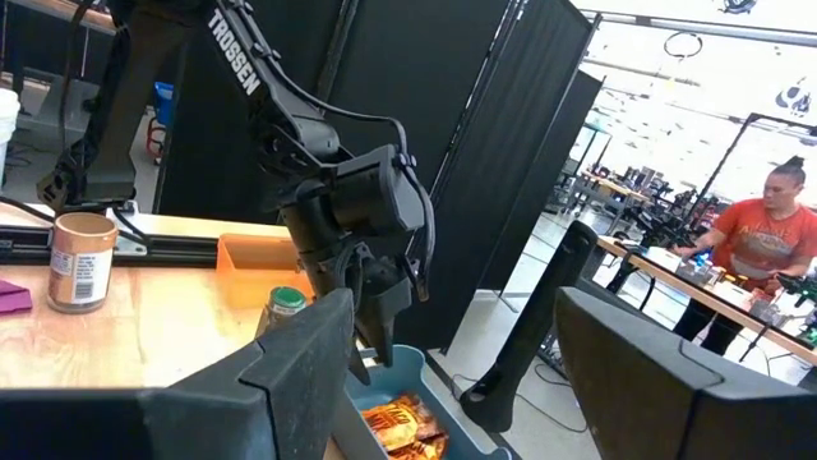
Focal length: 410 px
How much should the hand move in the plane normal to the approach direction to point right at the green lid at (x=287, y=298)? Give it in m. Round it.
Left 0.16 m, then down 0.20 m.

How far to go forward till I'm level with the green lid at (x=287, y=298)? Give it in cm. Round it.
35 cm.

